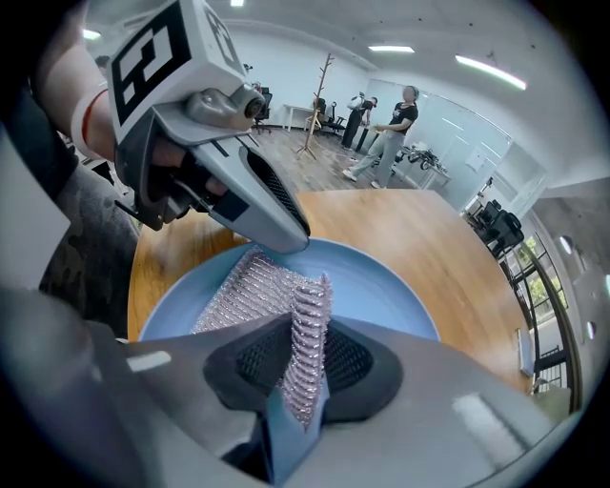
farther one between the point at x=369, y=209 and the point at x=431, y=279 = the point at x=369, y=209
depth of the point at x=380, y=183 = 212.0 cm
the point at x=330, y=274/the point at x=361, y=166 closer to camera = the point at x=330, y=274
nearer item, the point at x=333, y=258 vs the point at x=330, y=229 = the point at x=333, y=258
